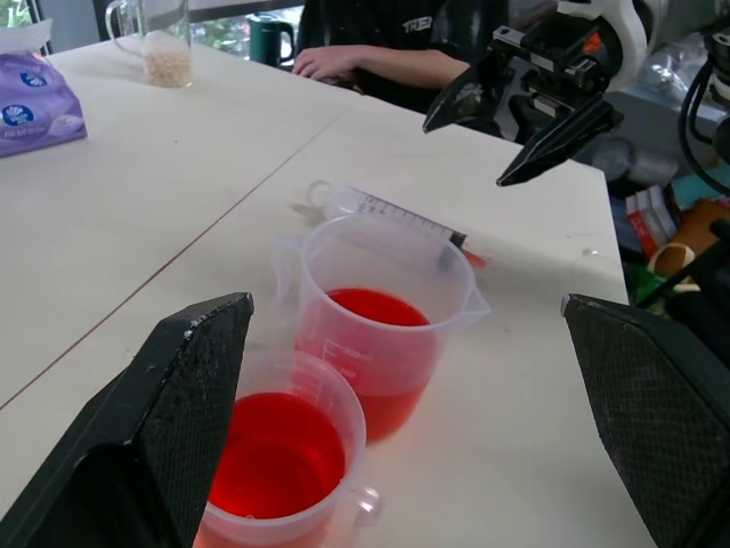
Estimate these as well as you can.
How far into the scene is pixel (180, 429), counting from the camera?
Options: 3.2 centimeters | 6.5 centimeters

6.5 centimeters

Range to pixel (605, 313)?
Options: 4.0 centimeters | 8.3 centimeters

8.3 centimeters

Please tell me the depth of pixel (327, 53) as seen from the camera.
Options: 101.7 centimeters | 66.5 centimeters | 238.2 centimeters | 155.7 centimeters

101.7 centimeters

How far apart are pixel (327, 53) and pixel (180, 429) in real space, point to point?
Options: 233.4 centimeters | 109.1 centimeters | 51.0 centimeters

109.1 centimeters

